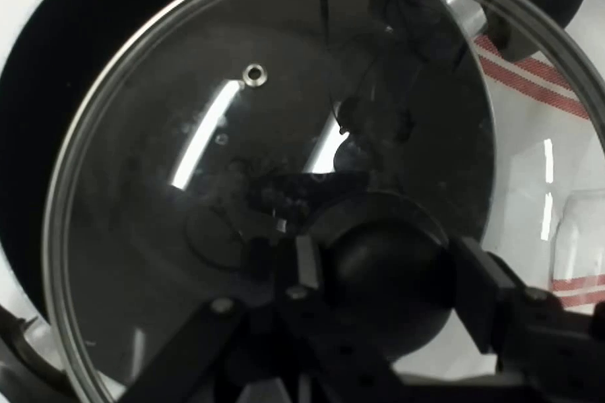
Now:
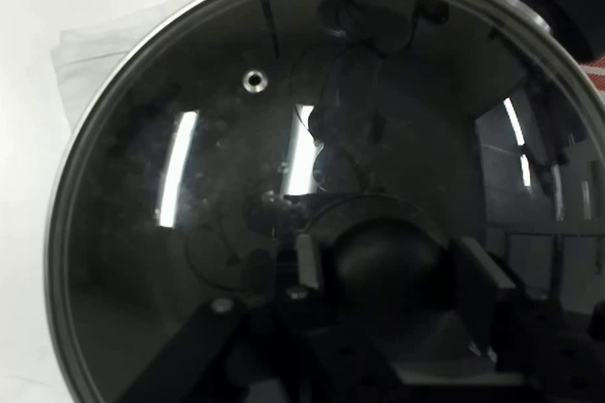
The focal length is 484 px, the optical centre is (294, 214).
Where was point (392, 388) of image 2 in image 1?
on the gripper
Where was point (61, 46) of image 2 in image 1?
out of view
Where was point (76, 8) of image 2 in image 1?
out of view
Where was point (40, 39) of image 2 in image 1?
out of view
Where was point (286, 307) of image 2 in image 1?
on the gripper
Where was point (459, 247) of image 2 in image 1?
on the gripper
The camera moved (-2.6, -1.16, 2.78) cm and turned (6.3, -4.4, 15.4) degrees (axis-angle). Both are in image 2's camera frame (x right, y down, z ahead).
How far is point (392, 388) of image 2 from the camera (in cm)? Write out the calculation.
Match in image 1: it moves with the camera, so can't triangulate
Depth ≈ 8.7 cm
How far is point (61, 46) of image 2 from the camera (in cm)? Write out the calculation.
Match in image 1: out of view, so can't triangulate
Depth ≈ 30.2 cm
